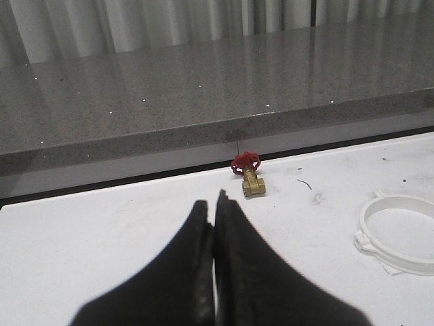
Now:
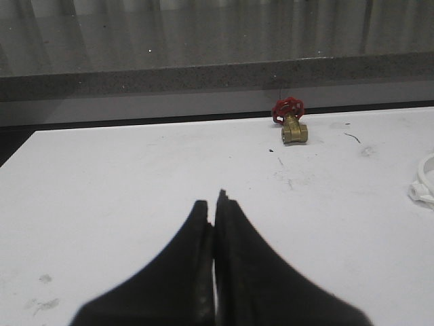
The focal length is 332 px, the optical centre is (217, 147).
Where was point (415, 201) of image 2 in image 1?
[360, 250]
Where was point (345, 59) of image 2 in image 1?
[291, 112]
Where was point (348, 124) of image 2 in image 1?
[299, 169]
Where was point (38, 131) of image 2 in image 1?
[5, 206]
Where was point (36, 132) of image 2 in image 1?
[3, 207]
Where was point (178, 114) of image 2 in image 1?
[144, 173]
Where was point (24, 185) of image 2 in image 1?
out of view
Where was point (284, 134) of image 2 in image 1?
[244, 188]
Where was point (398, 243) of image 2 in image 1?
[347, 296]
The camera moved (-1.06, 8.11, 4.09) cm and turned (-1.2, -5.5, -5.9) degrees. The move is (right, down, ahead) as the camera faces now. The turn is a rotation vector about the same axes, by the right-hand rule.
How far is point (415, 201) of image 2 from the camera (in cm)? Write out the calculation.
Same point in image 1: (360, 250)
Lens distortion: small
Without the rotation = (360, 250) rotated by (1.2, 5.5, 5.9) degrees = (387, 263)
Parallax in y = 263 - 201 = 62 px
Pixels from centre = 263 - 147 = 116 px
Depth = (focal length * move down - pixels from centre * move ahead) / parallax = (332 * 8.11 - 116 * 4.09) / 62 = (2692.52 - 474.44) / 62 = 2218.08 / 62 = 35.8 cm
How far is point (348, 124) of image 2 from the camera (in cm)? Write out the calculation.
Same point in image 1: (299, 169)
Lens distortion: small
Without the rotation = (299, 169) rotated by (1.2, 5.5, 5.9) degrees = (331, 173)
Parallax in y = 173 - 124 = 49 px
Pixels from centre = 173 - 147 = 26 px
Depth = (focal length * move down - pixels from centre * move ahead) / parallax = (332 * 8.11 - 26 * 4.09) / 49 = (2692.52 - 106.34) / 49 = 2586.18 / 49 = 52.8 cm
